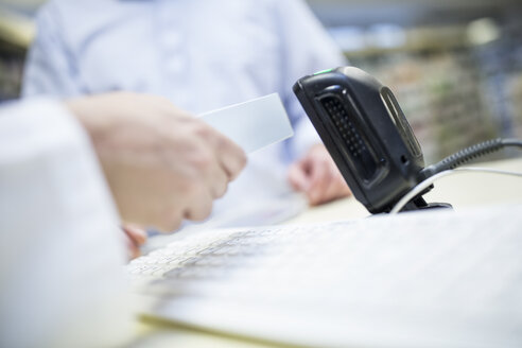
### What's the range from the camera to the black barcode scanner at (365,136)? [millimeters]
291 mm.

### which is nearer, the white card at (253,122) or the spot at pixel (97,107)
The spot at pixel (97,107).

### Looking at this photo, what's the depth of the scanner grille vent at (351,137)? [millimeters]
296 mm.

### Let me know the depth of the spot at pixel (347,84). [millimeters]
289 mm.

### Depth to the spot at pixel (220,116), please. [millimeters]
293 mm.

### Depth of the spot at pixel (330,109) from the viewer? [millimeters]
298 mm.

